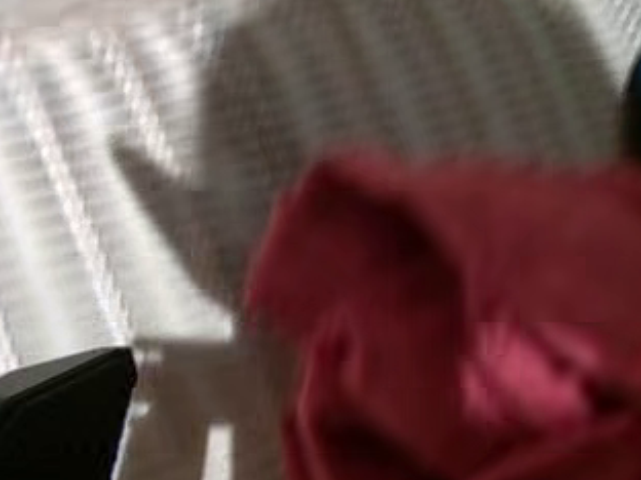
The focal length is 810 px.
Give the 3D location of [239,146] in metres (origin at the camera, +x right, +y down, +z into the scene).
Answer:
(-0.021, -0.024, 0.213)

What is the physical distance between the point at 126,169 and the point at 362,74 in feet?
0.227

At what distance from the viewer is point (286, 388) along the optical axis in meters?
0.195

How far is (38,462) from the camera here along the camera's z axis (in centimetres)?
8.3

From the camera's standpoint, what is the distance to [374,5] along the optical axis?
23.2cm

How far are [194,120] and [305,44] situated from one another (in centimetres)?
3.8

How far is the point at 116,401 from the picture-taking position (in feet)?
0.326

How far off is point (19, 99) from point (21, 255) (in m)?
0.040

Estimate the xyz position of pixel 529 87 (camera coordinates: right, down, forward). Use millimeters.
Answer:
(61, -44, 234)

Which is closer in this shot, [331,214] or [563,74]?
[331,214]

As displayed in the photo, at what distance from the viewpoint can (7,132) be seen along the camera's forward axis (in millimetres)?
203

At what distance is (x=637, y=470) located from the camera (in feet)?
0.440

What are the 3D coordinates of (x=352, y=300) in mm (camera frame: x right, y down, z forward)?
(6, 12, 157)

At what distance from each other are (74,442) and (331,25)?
163 millimetres

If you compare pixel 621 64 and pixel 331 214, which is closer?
pixel 331 214

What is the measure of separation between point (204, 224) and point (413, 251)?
70 millimetres

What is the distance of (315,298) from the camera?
0.528ft

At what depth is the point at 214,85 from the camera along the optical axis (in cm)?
21.7

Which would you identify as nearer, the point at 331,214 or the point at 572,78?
the point at 331,214

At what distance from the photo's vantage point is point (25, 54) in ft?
0.681

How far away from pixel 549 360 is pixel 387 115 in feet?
0.336
